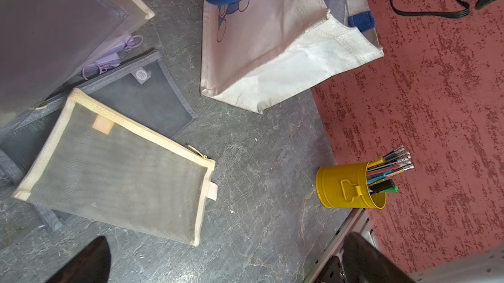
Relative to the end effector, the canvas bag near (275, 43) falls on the right.
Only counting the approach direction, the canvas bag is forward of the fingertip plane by 10 inches.
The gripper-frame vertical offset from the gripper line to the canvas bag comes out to 1 inch up.
